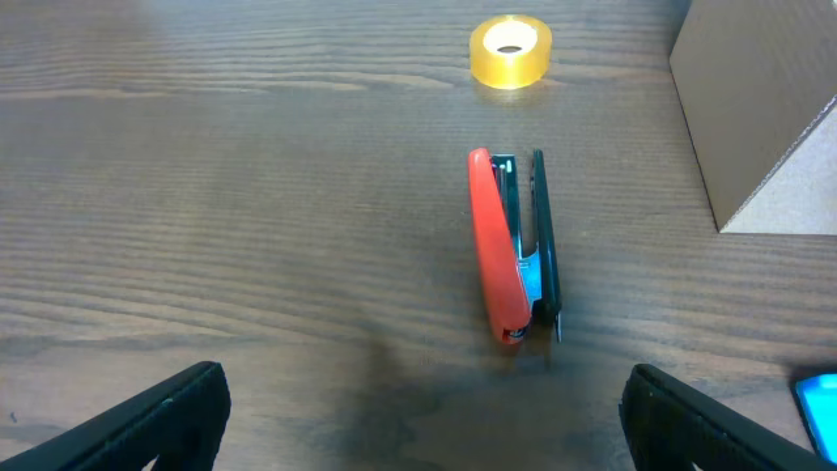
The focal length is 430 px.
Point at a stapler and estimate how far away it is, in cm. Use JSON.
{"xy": [521, 289], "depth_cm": 17.7}
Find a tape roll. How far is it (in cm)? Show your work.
Position in the image: (513, 38)
Edges: (471, 51), (549, 51)
Apparent size = 549 - 471 = 78 px
Physical size ≈ 5.0 cm
Depth = focal length * physical size / apparent size = 430 * 5.0 / 78 = 27.6 cm
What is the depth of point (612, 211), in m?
0.219
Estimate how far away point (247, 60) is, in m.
0.334
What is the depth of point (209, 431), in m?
0.095
